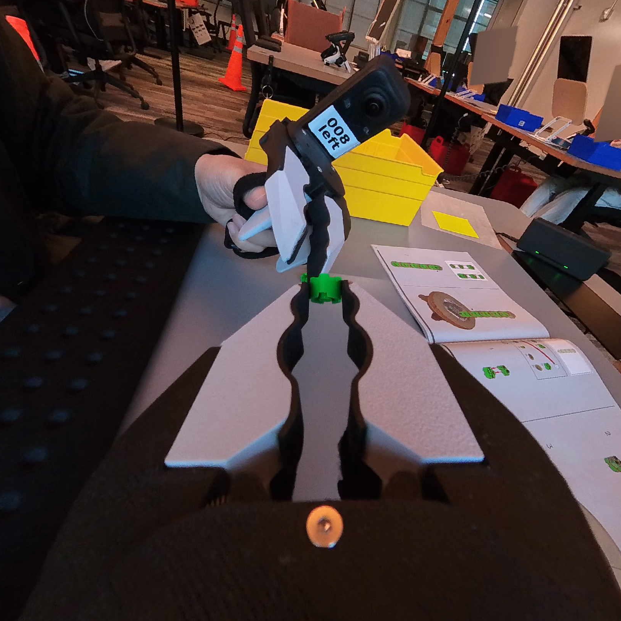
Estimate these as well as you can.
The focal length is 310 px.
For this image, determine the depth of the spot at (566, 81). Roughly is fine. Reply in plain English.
The depth at the spot at (566, 81) is 184 centimetres.
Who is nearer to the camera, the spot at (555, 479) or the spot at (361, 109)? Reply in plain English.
Weighing the spot at (555, 479) against the spot at (361, 109) for camera distance, the nearer is the spot at (555, 479).
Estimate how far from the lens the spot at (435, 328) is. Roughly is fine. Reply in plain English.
The camera sees the spot at (435, 328) at a depth of 33 centimetres.
